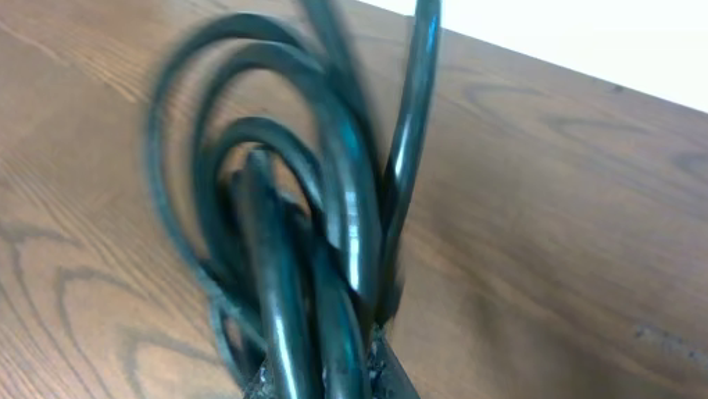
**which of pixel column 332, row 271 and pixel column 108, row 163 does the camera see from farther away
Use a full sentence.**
Between pixel column 332, row 271 and pixel column 108, row 163, the greater distance from the camera belongs to pixel column 108, row 163.

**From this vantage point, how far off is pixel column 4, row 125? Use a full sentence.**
From the viewpoint of this photo, pixel column 4, row 125 is 56.9cm away.

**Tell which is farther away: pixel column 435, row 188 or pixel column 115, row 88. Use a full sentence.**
Between pixel column 435, row 188 and pixel column 115, row 88, the more distant from the lens is pixel column 115, row 88.

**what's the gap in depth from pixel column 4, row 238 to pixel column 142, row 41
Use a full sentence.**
The range offset of pixel column 142, row 41 beyond pixel column 4, row 238 is 20.7cm.

